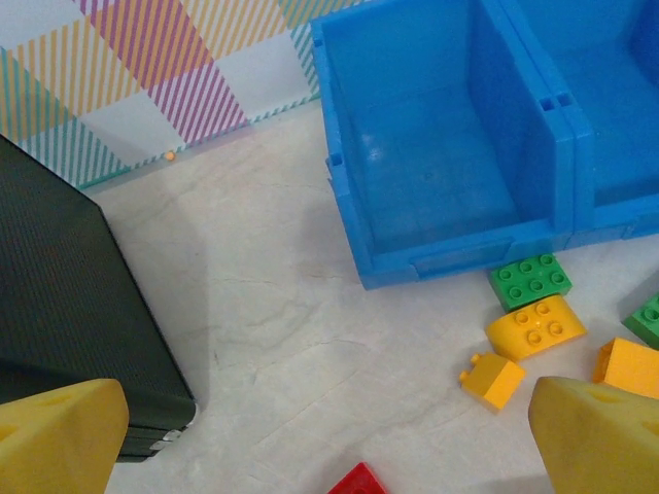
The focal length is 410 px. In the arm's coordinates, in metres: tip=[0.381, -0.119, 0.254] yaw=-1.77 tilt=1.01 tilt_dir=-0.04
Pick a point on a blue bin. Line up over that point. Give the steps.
Blue bin: at (451, 141)
Spot straight below the gripper: (405, 460)
Offset right in the image ≈ 0.076 m
Offset up in the image ≈ 0.279 m
Image right, in the arm's axes = (cos(yaw), sin(yaw)) = (cos(-1.77), sin(-1.77)) = (-0.198, -0.980)
Image up, in the arm's axes = (-sin(yaw), cos(yaw)) = (0.980, -0.198)
Move = offset right * image right + offset up * image up = 0.076 * (-0.198, -0.980) + 0.279 * (0.980, -0.198) = (0.258, -0.130) m
Target = tip + move = (0.381, -0.119) + (0.258, -0.130) = (0.639, -0.249) m
Length of the move = sqrt(0.258^2 + (-0.130)^2) = 0.289 m
Lined up before moving (within 0.02 m)? 0.289 >= 0.02, so no
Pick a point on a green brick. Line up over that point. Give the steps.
Green brick: at (525, 282)
Spot straight below the gripper: (405, 460)
Offset right in the image ≈ 0.105 m
Offset up in the image ≈ 0.117 m
Image right, in the arm's axes = (cos(yaw), sin(yaw)) = (cos(-1.77), sin(-1.77)) = (-0.198, -0.980)
Image up, in the arm's axes = (-sin(yaw), cos(yaw)) = (0.980, -0.198)
Move = offset right * image right + offset up * image up = 0.105 * (-0.198, -0.980) + 0.117 * (0.980, -0.198) = (0.094, -0.126) m
Target = tip + move = (0.381, -0.119) + (0.094, -0.126) = (0.475, -0.245) m
Length of the move = sqrt(0.094^2 + (-0.126)^2) = 0.157 m
Lined up before moving (within 0.02 m)? 0.157 >= 0.02, so no
